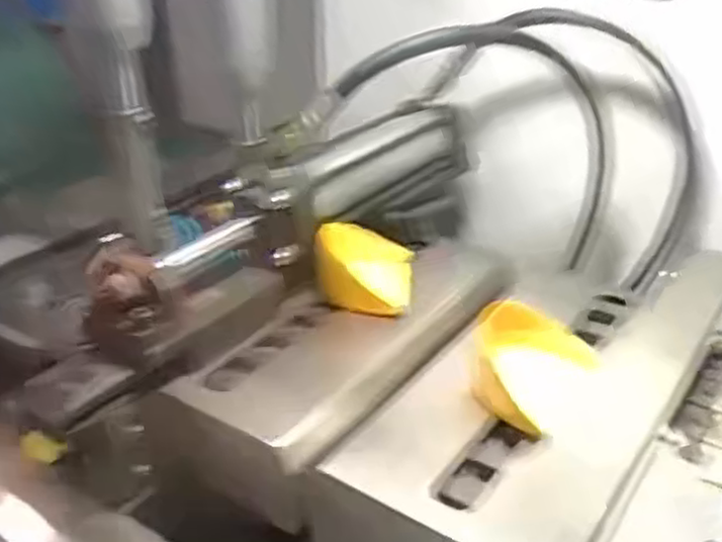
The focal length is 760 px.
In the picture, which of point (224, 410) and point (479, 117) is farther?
point (479, 117)

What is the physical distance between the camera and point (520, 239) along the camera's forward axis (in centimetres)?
115.1

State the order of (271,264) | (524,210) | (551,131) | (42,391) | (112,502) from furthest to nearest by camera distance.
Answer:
1. (524,210)
2. (551,131)
3. (271,264)
4. (112,502)
5. (42,391)

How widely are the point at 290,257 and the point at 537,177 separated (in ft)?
1.53

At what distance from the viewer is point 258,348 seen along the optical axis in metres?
0.64

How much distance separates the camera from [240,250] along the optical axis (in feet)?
2.14

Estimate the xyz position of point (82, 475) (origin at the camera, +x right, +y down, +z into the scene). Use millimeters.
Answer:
(-216, 159, 592)

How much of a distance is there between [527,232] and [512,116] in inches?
10.53

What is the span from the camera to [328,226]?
2.270 feet

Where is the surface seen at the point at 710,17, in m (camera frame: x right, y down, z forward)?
(0.380, -0.275, 0.829)

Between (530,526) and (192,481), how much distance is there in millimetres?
258

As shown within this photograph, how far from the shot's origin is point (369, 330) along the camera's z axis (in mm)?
672

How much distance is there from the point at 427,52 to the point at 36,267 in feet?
1.29

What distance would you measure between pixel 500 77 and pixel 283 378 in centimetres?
44.2

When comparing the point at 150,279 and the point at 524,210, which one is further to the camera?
the point at 524,210

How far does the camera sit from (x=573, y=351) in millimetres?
582

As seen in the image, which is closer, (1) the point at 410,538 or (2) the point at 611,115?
(1) the point at 410,538

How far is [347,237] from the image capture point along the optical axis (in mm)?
705

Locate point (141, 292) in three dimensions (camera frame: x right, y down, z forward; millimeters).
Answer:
(-159, 16, 550)

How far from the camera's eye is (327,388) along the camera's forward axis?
59.9 centimetres

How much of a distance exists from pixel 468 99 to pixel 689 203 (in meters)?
0.27

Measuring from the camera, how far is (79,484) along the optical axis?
596 millimetres

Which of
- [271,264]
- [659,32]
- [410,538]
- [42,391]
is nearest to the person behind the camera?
[410,538]
